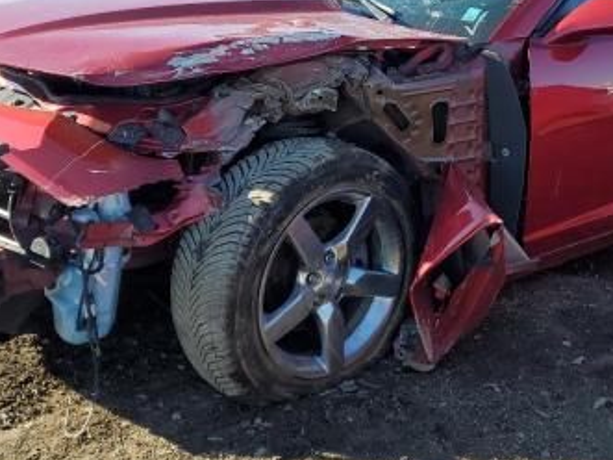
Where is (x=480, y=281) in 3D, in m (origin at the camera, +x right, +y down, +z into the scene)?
(0.60, 0.18, 3.26)

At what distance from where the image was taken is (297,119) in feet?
10.2

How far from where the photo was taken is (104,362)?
3343 mm

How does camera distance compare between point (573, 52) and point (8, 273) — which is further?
point (573, 52)

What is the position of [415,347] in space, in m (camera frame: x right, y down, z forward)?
(0.38, 0.40, 3.27)

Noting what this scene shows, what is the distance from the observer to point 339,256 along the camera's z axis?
10.1 ft

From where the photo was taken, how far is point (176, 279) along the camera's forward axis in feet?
9.48

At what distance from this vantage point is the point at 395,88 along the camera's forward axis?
304 cm

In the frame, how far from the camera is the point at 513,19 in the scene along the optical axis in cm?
335

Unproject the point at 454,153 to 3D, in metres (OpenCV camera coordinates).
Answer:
(0.51, -0.26, 3.22)

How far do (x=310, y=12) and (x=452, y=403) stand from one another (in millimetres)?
1402

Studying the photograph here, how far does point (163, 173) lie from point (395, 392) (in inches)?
43.5

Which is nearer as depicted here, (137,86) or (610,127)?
(137,86)

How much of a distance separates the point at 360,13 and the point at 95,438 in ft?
5.74

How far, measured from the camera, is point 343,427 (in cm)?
299

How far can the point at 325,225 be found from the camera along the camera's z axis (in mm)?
3160

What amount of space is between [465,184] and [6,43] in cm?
153

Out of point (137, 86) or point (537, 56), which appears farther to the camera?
point (537, 56)

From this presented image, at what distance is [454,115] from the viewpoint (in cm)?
319

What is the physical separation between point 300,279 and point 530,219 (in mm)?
972

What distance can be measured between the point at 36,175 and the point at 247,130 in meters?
0.60
